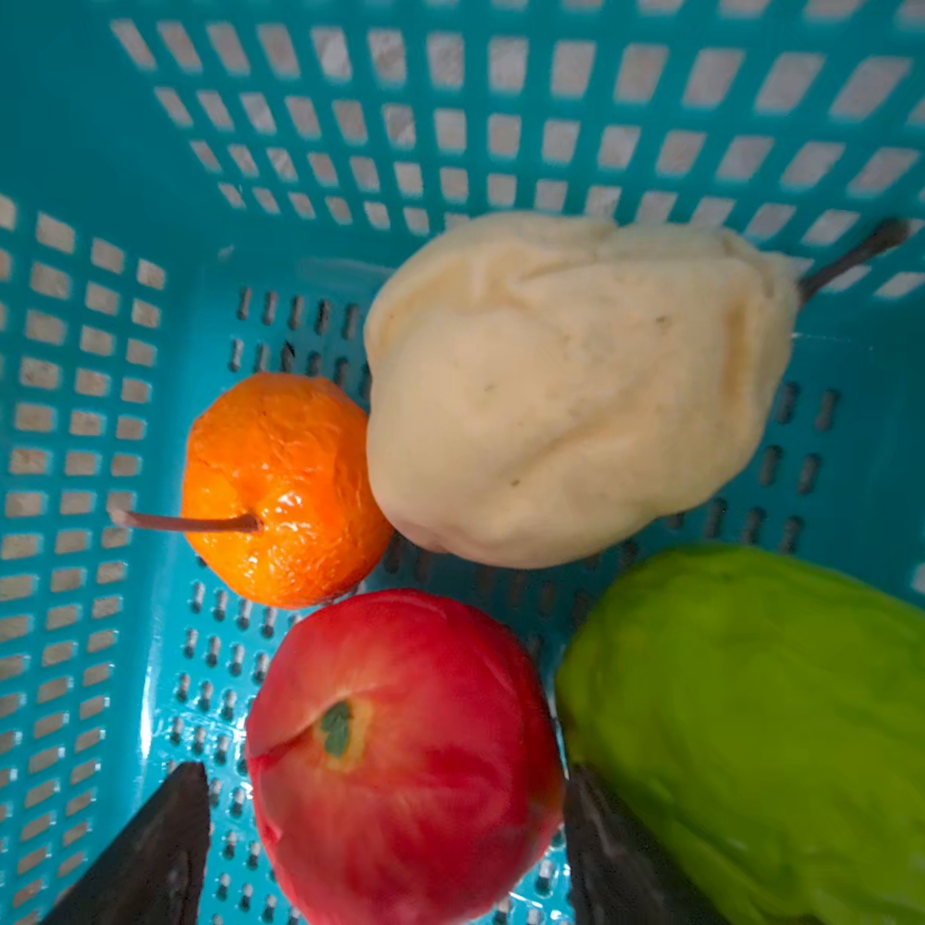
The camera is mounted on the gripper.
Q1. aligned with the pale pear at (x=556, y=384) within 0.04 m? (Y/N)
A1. N

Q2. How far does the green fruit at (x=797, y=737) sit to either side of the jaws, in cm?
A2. right: 5.9 cm

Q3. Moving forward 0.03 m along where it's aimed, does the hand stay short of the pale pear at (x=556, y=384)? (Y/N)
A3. N

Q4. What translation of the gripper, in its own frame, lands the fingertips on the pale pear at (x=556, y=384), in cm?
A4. right: 2.7 cm, up: 6.5 cm, forward: 1.8 cm

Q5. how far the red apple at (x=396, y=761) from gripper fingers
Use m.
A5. about 0.009 m

